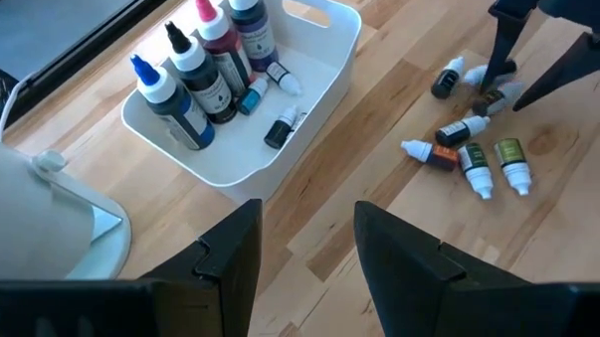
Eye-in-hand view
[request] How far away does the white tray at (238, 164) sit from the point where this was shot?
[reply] 12.9 inches
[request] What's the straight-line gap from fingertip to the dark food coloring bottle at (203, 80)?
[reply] 8.7 inches
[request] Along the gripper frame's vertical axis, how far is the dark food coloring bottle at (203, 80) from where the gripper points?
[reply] Up: 1.0 inches
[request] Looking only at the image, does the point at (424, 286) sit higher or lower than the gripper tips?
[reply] Lower
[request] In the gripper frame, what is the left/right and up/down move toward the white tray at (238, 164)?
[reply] Left: 2.3 inches, down: 2.4 inches
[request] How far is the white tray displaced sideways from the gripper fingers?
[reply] Left: 2.3 inches
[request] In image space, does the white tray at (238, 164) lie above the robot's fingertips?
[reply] Yes
